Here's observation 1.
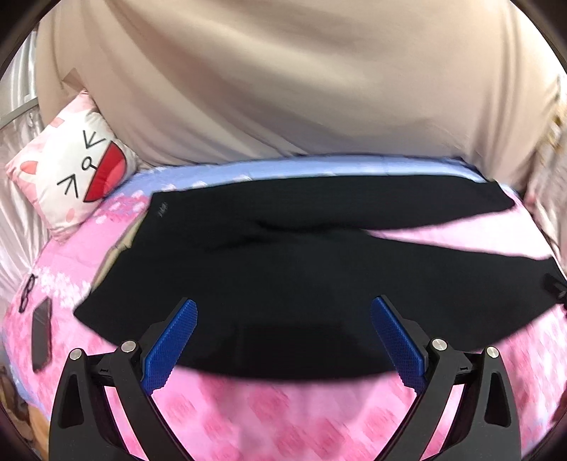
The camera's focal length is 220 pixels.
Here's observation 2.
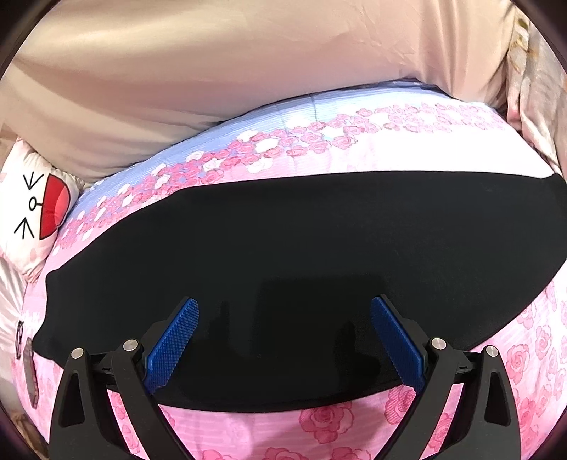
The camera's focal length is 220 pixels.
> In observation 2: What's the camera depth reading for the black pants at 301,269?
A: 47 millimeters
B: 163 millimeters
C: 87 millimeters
B
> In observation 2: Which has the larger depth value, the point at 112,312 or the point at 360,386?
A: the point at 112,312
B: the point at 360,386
A
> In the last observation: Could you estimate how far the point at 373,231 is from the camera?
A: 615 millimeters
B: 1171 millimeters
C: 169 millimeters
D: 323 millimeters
C
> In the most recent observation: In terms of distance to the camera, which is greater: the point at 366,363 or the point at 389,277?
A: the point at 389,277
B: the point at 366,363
A
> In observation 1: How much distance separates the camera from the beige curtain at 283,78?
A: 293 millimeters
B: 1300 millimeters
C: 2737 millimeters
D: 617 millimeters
A
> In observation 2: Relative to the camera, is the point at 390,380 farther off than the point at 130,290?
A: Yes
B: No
B
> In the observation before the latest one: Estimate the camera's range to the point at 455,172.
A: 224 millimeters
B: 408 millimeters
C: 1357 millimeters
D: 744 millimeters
B
